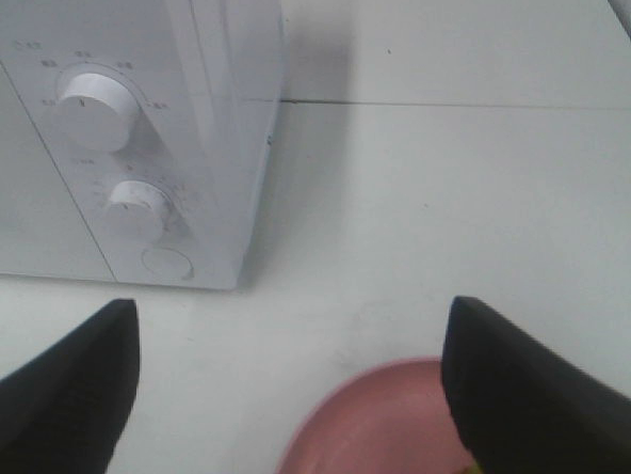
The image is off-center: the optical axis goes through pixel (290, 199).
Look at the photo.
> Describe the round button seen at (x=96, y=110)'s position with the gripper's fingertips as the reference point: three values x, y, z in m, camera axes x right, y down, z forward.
(-0.094, -0.073, 0.140)
